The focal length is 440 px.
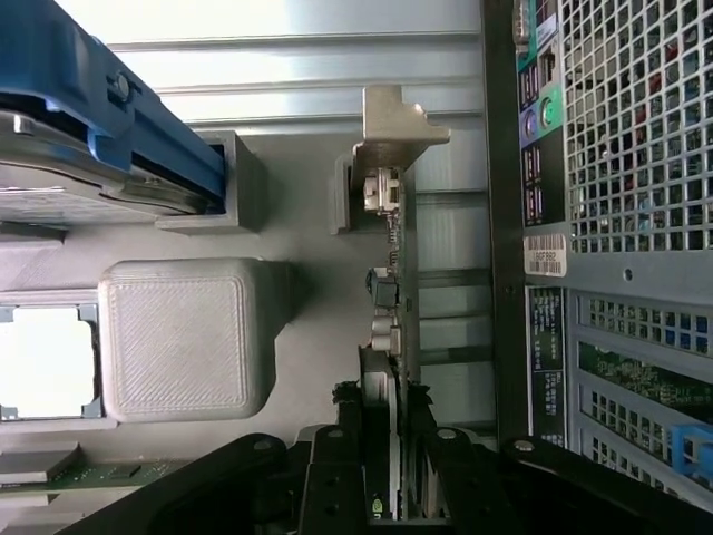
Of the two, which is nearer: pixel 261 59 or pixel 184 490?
pixel 184 490

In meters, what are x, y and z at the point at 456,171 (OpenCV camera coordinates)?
(0.050, -0.051, 0.219)

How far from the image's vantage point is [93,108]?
7.8cm

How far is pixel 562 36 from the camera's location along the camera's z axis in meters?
0.165

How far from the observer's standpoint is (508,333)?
210 millimetres

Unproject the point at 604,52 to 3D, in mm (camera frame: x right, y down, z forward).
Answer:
(80, -71, 140)

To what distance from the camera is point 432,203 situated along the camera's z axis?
0.722 feet

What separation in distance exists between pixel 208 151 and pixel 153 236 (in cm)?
7.5

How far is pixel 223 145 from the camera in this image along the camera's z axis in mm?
174

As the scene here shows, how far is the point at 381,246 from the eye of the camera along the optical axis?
21.6 cm

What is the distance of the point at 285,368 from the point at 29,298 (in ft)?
0.399

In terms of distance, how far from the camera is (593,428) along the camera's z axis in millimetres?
187

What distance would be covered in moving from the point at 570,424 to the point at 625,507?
141 mm

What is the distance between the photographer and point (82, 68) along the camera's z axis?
7.3 cm

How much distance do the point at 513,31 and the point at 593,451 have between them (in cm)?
19.1

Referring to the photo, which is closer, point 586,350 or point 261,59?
point 586,350

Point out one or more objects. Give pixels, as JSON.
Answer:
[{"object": "gpu", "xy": [393, 280]}]

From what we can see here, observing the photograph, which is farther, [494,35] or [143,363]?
[494,35]
